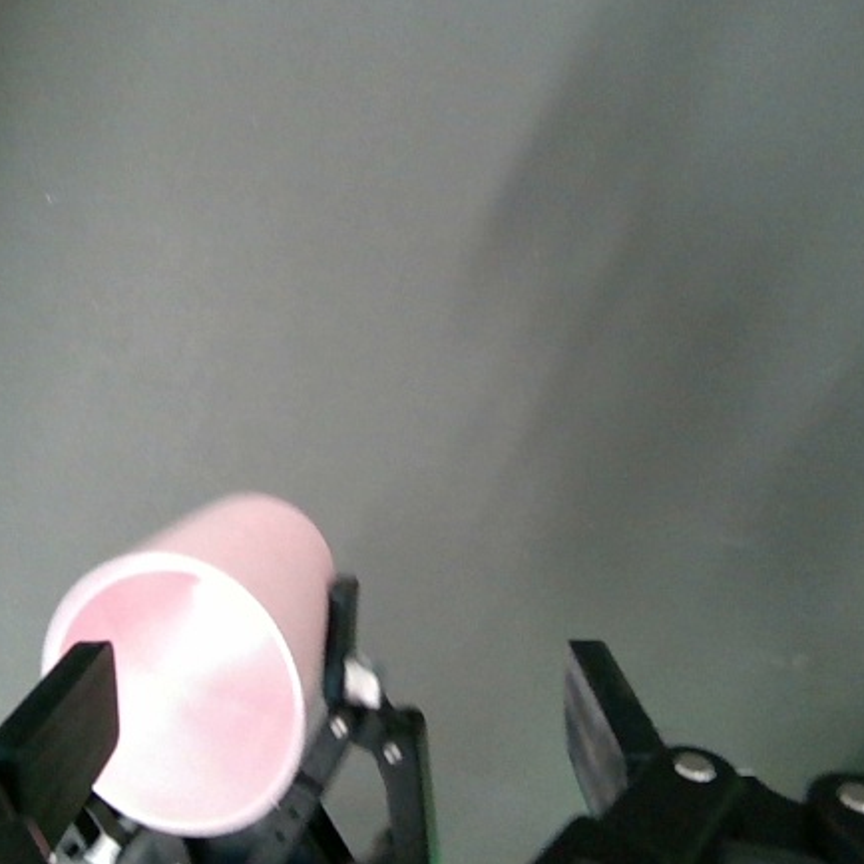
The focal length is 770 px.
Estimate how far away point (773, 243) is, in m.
0.54
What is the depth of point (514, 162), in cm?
52.8
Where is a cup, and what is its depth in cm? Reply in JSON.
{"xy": [194, 683], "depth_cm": 25.7}
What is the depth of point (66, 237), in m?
0.56
